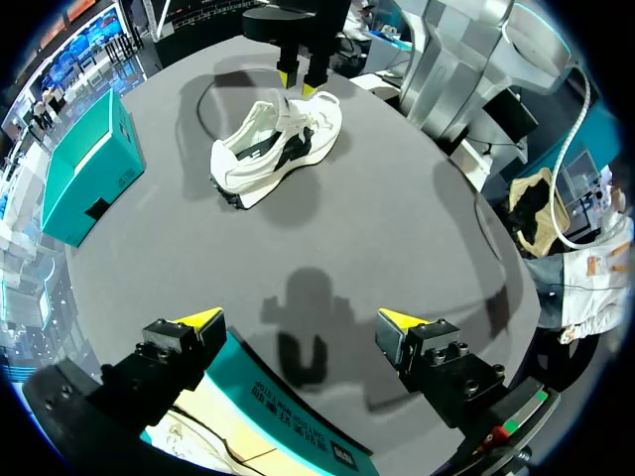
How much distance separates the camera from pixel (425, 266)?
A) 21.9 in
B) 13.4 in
B
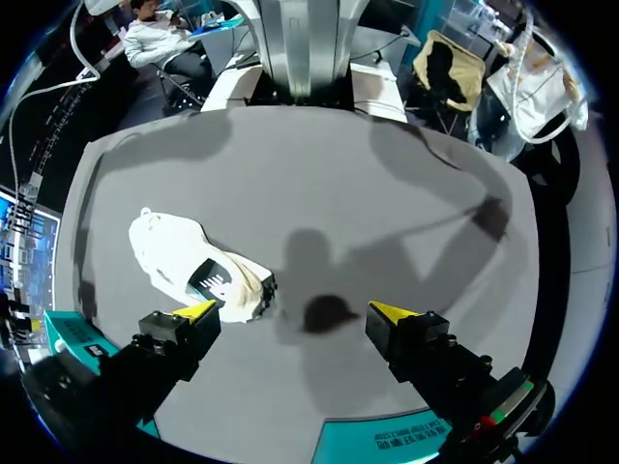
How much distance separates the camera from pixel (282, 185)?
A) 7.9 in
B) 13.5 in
B
